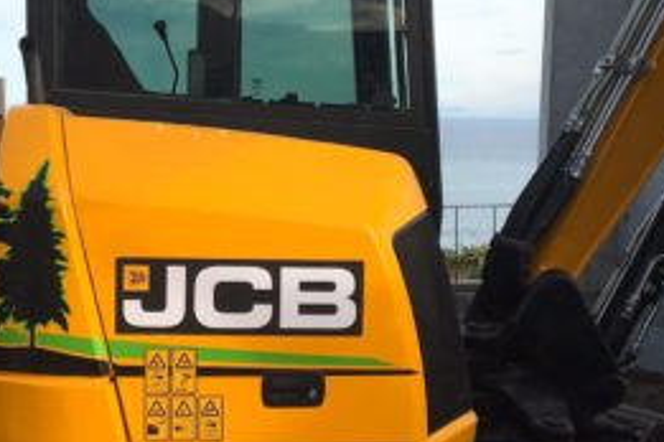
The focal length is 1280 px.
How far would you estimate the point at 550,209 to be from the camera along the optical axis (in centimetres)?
446

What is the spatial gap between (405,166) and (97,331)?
3.22 ft

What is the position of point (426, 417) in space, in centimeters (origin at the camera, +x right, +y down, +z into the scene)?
(25, 53, 348)

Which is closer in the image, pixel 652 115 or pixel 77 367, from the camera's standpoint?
pixel 77 367

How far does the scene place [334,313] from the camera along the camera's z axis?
3326 millimetres

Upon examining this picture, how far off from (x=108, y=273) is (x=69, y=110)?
0.61 metres

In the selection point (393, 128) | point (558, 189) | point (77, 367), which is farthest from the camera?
point (558, 189)

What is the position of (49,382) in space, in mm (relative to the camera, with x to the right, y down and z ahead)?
(-704, 403, 3151)

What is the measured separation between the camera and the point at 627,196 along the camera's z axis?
451 cm

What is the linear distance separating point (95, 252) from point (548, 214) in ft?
6.06

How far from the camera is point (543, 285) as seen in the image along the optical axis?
4.30 meters

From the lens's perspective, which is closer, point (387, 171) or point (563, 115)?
point (387, 171)

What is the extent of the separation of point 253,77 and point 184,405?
970 millimetres

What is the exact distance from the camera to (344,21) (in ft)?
12.2

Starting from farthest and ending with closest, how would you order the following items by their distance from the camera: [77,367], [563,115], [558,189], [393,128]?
[563,115] > [558,189] > [393,128] > [77,367]

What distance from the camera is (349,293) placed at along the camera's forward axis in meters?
3.33

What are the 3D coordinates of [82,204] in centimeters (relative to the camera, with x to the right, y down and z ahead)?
(-62, -4, 318)

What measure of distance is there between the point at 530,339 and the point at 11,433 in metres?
1.87

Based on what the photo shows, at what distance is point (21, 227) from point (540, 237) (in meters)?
1.98

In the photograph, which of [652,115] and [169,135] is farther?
[652,115]

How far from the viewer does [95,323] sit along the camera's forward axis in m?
3.18

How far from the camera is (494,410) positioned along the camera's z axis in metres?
4.33

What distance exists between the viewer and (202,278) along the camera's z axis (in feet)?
10.6
